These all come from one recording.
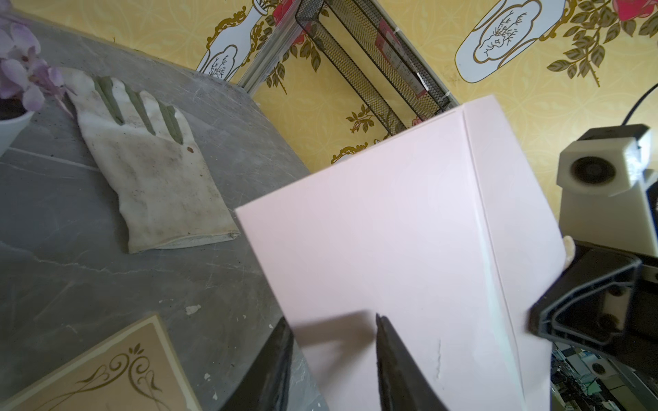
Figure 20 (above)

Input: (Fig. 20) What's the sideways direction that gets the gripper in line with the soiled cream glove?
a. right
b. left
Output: b. left
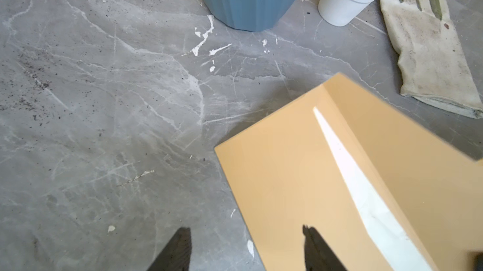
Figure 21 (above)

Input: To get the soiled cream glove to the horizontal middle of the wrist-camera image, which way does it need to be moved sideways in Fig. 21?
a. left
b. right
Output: a. left
